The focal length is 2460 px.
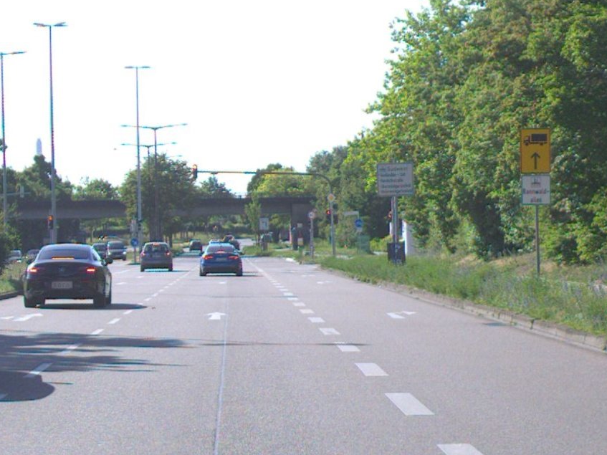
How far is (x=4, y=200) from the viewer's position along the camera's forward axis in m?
73.9

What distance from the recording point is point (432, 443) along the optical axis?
18378 mm

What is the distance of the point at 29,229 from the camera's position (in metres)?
74.8

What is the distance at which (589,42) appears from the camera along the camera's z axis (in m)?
65.4

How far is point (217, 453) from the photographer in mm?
17780

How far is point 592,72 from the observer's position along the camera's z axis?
66.1 metres
